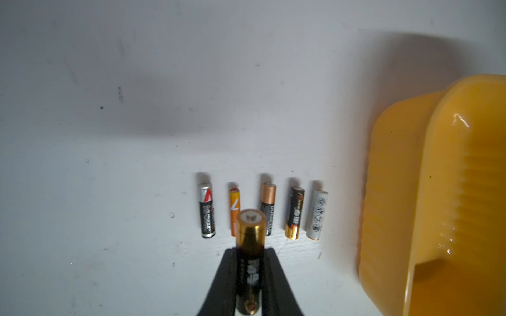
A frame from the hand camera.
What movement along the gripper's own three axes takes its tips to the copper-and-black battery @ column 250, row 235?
Left 0.000 m; up 0.023 m; back 0.008 m

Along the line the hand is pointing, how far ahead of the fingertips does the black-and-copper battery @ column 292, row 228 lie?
0.067 m

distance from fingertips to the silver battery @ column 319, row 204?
0.112 m

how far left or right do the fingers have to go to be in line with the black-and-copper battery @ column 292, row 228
Right 0.042 m

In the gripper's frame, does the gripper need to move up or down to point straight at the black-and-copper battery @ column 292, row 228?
Down

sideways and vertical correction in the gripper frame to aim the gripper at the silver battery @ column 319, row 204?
Right 0.070 m; down 0.037 m

